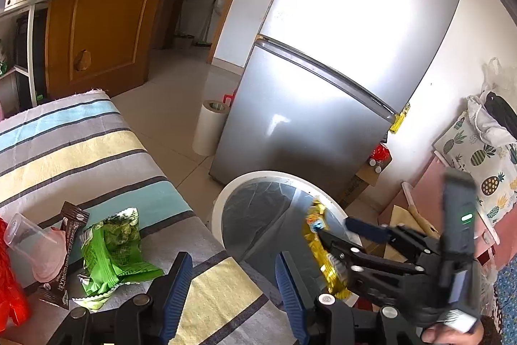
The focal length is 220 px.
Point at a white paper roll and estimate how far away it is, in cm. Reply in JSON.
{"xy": [209, 127], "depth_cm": 94.5}
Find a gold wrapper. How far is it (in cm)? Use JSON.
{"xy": [325, 256], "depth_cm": 19.7}
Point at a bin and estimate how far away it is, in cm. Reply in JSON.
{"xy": [234, 193], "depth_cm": 31.2}
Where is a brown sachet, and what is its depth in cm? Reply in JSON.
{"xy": [68, 261], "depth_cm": 12.3}
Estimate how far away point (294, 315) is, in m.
0.078
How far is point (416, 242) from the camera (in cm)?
16.7
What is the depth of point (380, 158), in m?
0.862
